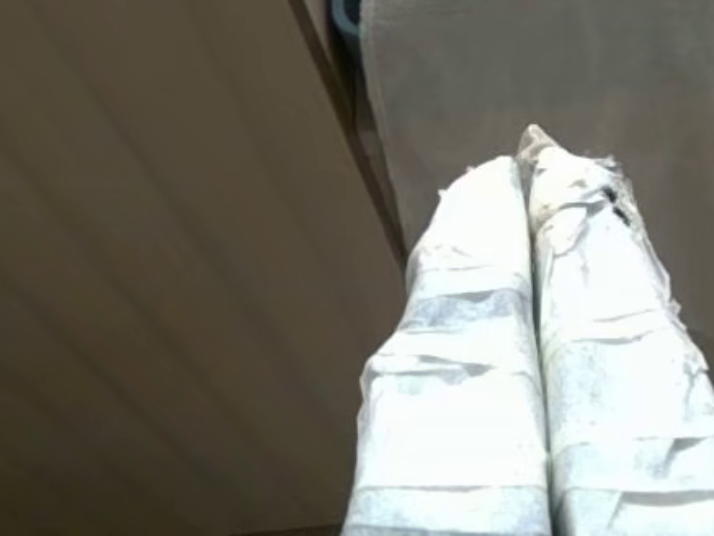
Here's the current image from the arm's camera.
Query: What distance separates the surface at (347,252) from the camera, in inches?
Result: 17.6 inches
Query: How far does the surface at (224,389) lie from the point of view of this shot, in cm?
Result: 54.1 centimeters
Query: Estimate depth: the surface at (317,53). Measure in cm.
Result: 36.7 centimeters
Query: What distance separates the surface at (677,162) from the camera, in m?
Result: 0.399 meters
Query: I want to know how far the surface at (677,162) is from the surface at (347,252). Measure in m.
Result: 0.141 meters
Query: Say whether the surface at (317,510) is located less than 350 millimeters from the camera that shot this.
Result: no
